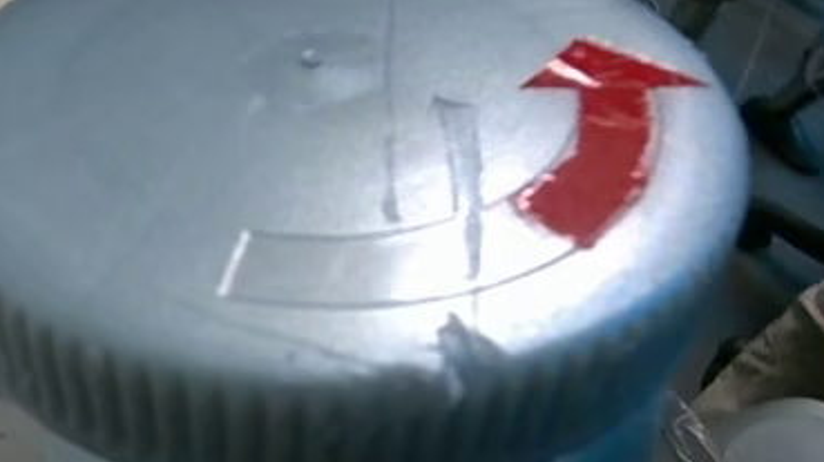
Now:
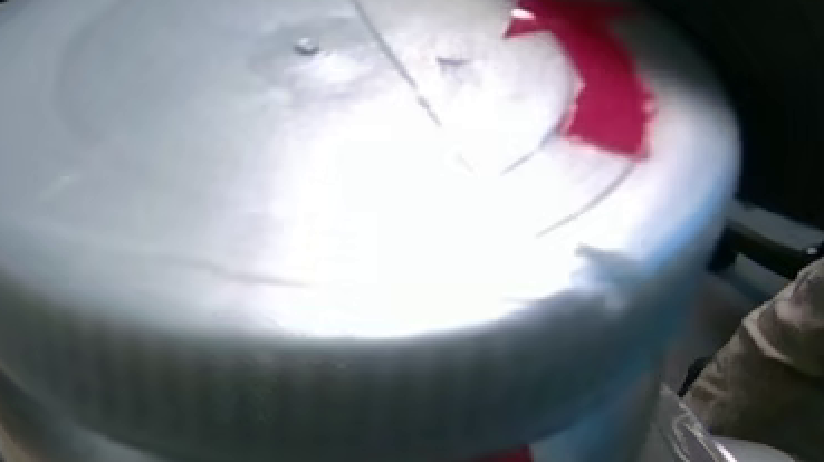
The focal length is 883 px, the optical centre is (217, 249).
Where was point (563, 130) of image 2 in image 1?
moved
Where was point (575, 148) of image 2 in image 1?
moved
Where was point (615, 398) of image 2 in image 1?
on the gripper
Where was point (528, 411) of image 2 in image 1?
on the gripper
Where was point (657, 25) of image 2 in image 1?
on the gripper
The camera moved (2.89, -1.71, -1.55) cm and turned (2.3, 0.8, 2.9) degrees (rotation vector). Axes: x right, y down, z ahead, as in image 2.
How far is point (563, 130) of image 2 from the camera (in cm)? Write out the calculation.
In image 1: it moved, so can't triangulate
Depth by eye ≈ 6.5 cm
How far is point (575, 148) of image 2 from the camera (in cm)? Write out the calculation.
In image 1: it moved, so can't triangulate
Depth by eye ≈ 6.4 cm
